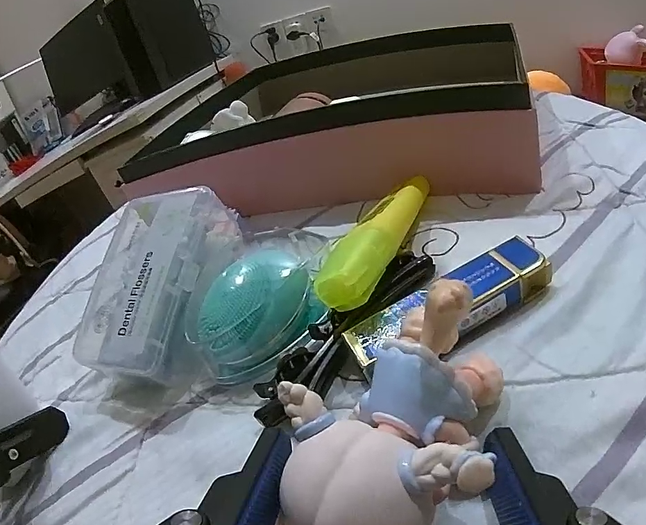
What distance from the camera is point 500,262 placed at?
0.146 m

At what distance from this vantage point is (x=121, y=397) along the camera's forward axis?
177 millimetres

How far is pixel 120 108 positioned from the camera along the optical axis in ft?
4.220

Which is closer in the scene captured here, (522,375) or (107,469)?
(522,375)

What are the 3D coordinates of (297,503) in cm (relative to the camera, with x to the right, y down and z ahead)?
(-0.7, 5.2, 8.2)

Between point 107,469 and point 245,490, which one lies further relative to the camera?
point 107,469

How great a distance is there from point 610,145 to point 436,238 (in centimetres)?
13.7

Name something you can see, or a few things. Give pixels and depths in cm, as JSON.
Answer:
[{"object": "red box", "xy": [643, 85], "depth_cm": 81.0}, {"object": "yellow case", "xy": [372, 245], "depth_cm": 15.7}, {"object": "teal round brush", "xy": [248, 307], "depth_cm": 15.6}, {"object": "black hair clip", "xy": [310, 369], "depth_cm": 14.3}, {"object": "pink storage box", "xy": [393, 161], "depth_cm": 21.5}, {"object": "blue box", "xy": [490, 279], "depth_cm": 14.1}]

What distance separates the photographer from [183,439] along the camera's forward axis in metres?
0.147

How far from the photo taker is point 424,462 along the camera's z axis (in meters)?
0.081

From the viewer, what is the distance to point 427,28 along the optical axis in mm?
1132

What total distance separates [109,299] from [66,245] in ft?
6.956

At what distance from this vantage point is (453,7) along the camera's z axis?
1.062m

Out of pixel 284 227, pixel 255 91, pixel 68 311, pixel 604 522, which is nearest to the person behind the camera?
pixel 604 522

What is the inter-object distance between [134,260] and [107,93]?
1.716 m

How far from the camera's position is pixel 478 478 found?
7.9 cm

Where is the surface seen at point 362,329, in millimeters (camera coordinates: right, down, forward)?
(13, 23, 145)

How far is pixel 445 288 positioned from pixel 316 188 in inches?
5.69
